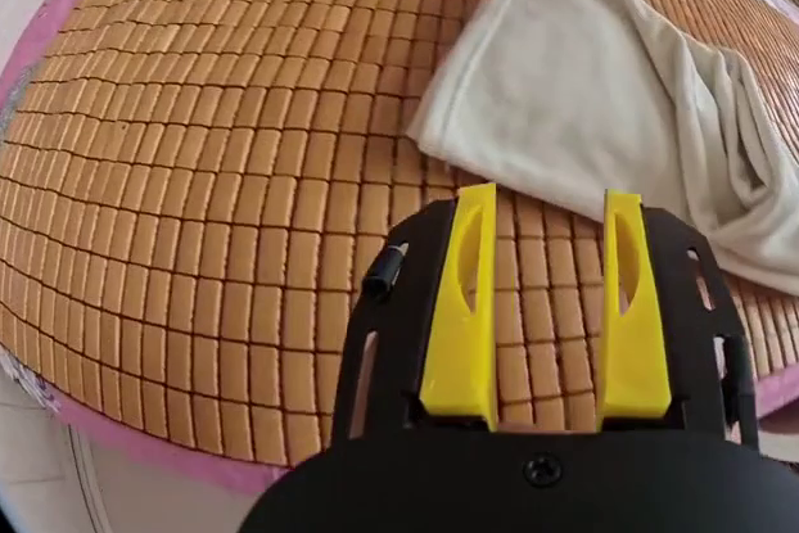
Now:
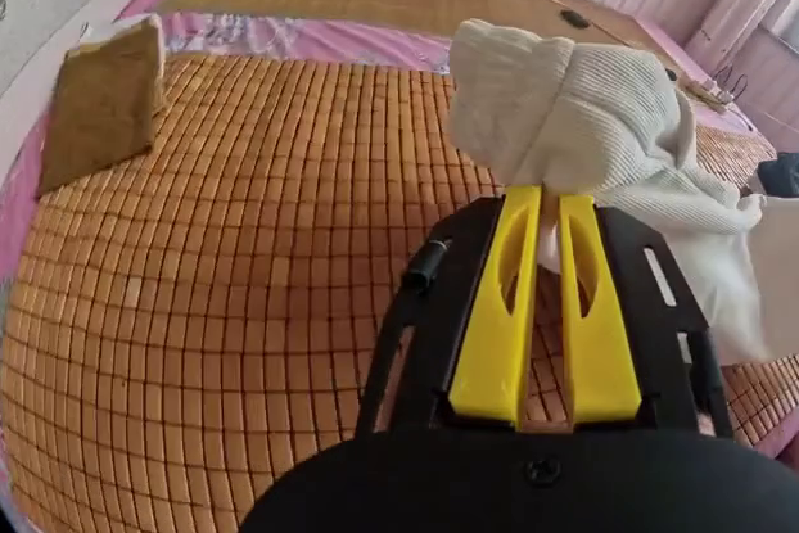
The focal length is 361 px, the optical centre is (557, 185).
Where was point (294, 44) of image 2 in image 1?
out of view
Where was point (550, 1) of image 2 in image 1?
out of view
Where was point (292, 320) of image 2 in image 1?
[338, 58]
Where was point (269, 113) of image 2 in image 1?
out of view
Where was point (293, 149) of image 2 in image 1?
out of view
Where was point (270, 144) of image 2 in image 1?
out of view
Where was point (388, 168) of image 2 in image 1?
out of view
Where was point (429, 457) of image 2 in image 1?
on the gripper
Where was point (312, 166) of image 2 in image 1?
out of view
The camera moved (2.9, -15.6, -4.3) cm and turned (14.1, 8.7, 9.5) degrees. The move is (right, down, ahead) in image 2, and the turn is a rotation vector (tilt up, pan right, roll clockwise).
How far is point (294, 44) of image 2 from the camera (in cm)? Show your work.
Match in image 1: out of view, so can't triangulate
Depth by eye ≈ 62.9 cm
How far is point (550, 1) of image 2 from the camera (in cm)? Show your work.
Match in image 1: out of view, so can't triangulate
Depth by eye ≈ 156.4 cm
